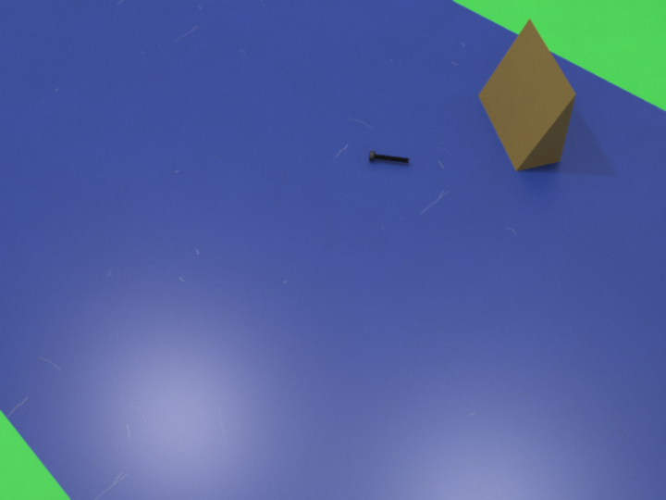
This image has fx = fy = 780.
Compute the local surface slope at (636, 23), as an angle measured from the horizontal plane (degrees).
0°
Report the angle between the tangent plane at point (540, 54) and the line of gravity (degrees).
27°
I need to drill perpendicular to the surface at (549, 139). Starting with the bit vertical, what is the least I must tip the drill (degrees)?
90°
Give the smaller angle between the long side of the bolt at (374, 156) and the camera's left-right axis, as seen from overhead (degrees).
14°
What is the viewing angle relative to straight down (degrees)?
36°
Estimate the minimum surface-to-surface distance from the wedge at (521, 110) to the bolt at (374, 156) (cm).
5 cm
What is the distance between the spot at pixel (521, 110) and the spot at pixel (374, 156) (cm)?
8 cm
